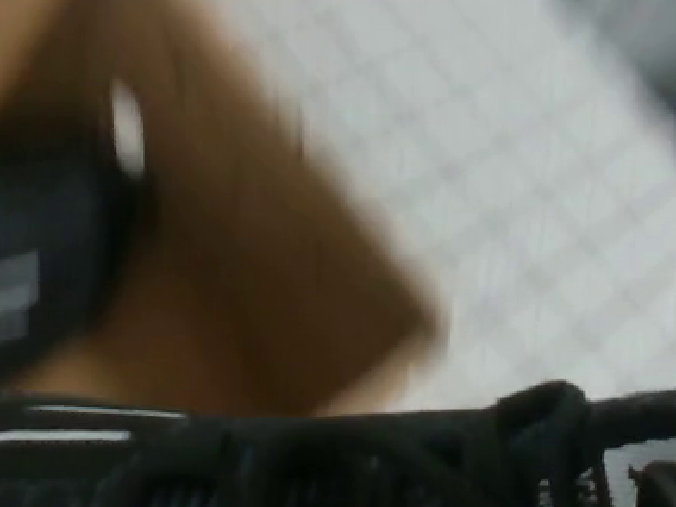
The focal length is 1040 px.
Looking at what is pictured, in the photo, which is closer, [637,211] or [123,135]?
[123,135]

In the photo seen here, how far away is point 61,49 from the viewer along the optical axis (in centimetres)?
46.0

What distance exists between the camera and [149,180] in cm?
47.8

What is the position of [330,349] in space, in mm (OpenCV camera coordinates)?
(-3, 38, 413)

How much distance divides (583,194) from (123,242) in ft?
1.112

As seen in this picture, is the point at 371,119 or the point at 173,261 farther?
the point at 371,119

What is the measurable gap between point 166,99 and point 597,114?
401mm

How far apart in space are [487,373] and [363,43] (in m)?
0.246

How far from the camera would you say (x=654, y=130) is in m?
0.763

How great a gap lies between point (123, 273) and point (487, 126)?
307 millimetres

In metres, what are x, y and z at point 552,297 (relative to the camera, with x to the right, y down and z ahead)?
(0.128, 0.026, 0.620)

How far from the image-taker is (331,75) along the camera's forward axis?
2.166 feet

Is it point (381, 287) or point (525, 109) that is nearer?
point (381, 287)

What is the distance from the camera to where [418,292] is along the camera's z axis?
372 millimetres

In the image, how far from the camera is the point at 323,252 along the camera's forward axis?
400 millimetres

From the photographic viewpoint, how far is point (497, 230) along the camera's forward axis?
2.092ft

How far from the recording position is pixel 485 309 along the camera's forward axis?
1.951ft

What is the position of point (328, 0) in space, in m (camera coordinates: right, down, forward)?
(-0.006, -0.166, 0.702)

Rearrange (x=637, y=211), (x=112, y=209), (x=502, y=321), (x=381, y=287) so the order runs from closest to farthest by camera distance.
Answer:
1. (x=381, y=287)
2. (x=112, y=209)
3. (x=502, y=321)
4. (x=637, y=211)

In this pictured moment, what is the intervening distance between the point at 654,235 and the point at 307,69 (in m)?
0.251

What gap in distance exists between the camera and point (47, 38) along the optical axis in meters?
0.453

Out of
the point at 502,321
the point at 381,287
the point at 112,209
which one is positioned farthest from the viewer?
the point at 502,321

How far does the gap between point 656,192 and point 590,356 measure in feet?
0.563
